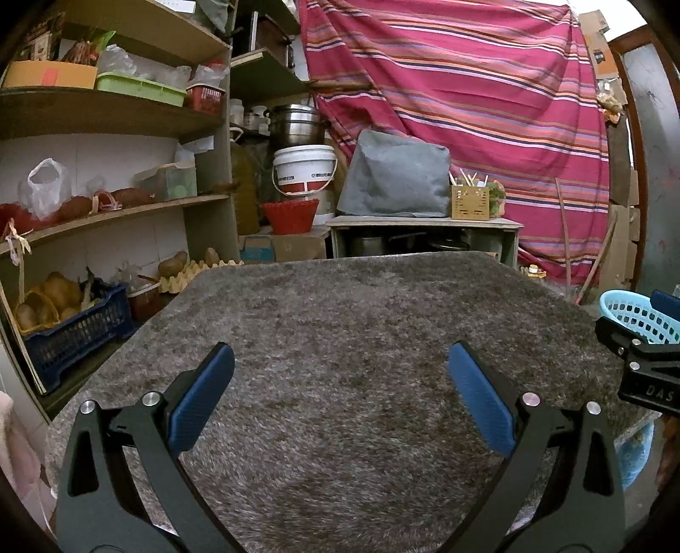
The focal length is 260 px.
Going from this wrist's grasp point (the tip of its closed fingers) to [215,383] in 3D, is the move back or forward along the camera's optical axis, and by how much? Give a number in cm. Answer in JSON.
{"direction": "back", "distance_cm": 4.3}

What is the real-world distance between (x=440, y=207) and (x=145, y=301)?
41.58 inches

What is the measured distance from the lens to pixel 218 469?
138 millimetres

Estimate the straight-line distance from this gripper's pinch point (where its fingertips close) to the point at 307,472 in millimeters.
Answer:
108

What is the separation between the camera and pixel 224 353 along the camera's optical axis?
0.324ft

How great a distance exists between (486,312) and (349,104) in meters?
1.266

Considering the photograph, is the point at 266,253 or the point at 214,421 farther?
the point at 266,253

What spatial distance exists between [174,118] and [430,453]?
3.247 feet

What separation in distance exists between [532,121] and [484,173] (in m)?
0.489

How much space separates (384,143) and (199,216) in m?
0.817

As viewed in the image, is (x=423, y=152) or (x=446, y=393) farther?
(x=423, y=152)

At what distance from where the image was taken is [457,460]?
136mm

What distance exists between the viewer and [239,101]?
1.072 metres

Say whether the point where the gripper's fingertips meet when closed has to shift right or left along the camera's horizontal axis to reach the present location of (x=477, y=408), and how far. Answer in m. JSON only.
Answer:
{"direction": "right", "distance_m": 0.050}

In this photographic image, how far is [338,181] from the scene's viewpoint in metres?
1.225

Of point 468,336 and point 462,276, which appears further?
point 462,276

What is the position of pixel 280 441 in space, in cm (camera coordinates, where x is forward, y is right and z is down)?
(17.0, -4.6, 13.3)

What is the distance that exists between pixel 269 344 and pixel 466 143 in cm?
130.5

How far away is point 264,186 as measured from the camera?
121.2 cm

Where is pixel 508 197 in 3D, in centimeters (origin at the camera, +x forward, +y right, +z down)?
(115.2, 89.8, -39.3)

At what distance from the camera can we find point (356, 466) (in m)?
0.147

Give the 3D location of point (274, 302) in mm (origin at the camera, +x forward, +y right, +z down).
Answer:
(433, -110, 52)

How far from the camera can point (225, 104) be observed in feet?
2.547

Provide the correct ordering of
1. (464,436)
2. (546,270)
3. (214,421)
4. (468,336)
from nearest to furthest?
1. (464,436)
2. (214,421)
3. (468,336)
4. (546,270)

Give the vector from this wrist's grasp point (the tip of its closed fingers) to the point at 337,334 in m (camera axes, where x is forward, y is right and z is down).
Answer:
(0.199, -0.003, 0.045)

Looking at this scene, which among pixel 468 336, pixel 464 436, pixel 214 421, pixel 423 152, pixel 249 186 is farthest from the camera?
pixel 249 186

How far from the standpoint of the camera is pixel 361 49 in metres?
1.035
